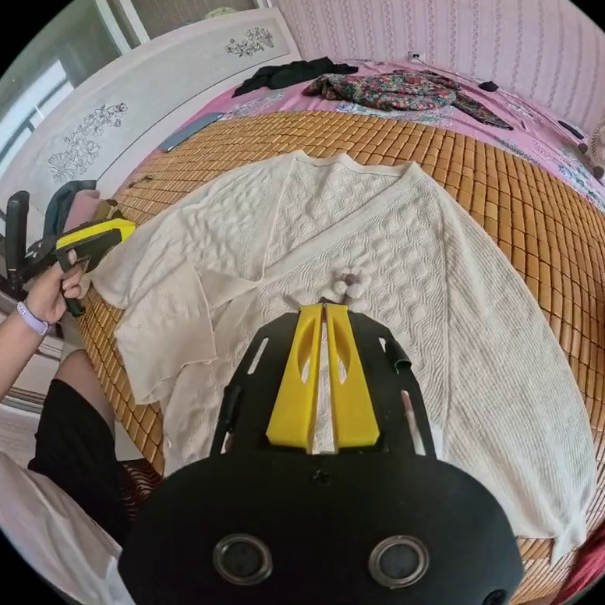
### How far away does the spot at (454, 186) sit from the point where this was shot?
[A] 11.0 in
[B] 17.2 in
A

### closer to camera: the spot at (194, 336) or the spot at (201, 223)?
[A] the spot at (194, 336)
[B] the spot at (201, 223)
A

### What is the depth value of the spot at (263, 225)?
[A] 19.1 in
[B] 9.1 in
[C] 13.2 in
C

